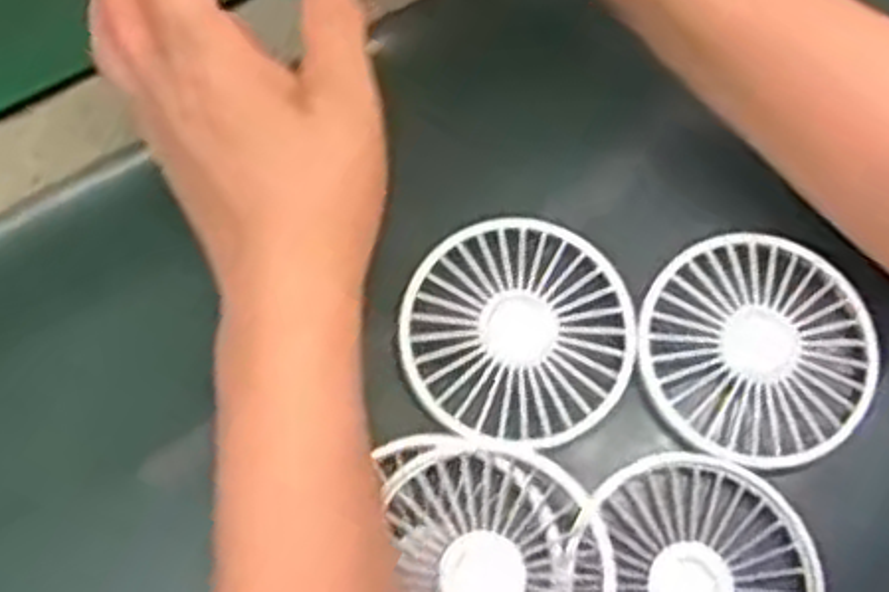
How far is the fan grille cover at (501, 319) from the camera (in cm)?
44.9
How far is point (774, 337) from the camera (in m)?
0.443
